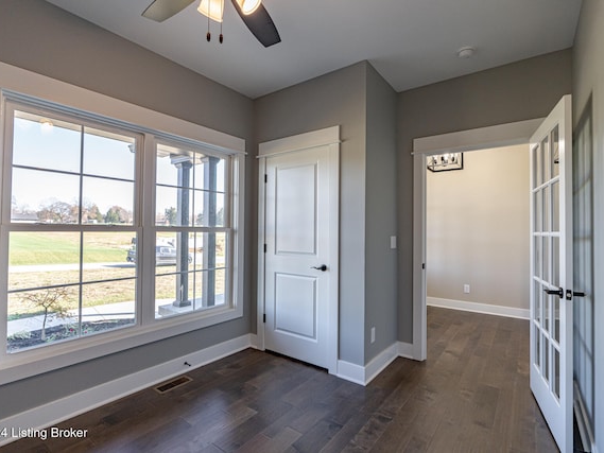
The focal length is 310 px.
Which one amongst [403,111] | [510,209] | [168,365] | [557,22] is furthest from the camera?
[510,209]

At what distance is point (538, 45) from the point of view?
2328mm

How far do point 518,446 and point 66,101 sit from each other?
3.51 meters

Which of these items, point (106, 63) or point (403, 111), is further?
point (403, 111)

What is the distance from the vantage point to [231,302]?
3242 mm

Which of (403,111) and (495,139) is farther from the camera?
(403,111)

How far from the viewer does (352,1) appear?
6.37ft

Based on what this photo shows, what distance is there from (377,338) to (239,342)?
1.43 metres

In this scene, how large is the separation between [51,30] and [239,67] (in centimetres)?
129

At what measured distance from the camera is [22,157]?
1971mm

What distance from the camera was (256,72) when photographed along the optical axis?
2.84m

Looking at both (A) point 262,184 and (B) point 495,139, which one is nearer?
(B) point 495,139

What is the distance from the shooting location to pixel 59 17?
204 centimetres

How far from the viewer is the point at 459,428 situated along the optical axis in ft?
6.41

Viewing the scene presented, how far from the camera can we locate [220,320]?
304cm

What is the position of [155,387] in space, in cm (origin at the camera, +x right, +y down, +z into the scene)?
(-115, 127, 245)

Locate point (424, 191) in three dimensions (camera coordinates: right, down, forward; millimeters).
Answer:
(1211, -348, 3032)

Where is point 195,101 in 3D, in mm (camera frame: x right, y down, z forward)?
(-968, -1145, 2835)

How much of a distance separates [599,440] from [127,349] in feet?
9.69

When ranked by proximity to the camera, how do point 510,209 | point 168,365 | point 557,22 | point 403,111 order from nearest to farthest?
point 557,22, point 168,365, point 403,111, point 510,209

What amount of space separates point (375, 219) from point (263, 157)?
4.47ft

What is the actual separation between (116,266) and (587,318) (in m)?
3.18

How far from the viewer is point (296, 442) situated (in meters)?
1.83
